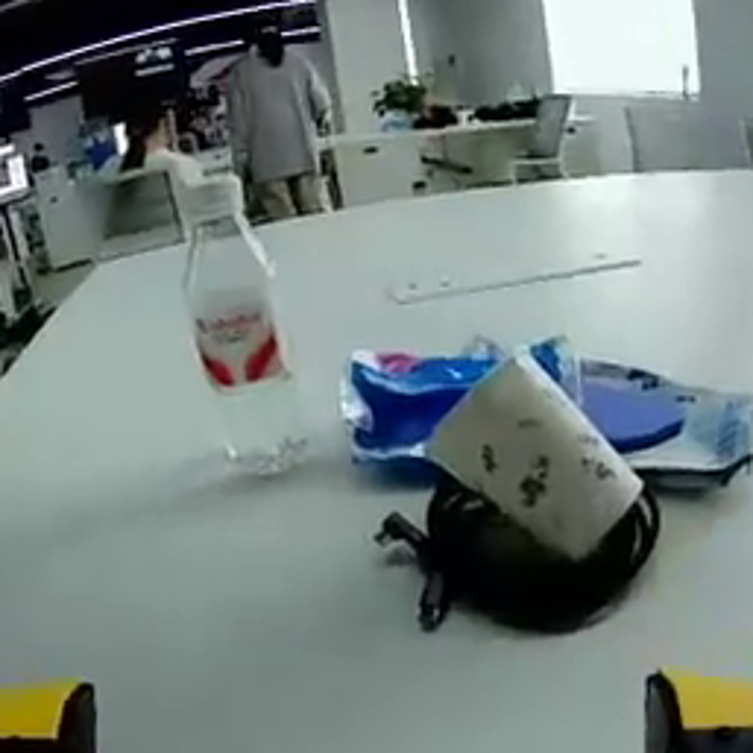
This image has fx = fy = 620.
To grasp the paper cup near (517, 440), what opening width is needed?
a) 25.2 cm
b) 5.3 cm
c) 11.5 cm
b)
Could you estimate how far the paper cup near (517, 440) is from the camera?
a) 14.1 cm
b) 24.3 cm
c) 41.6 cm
b)
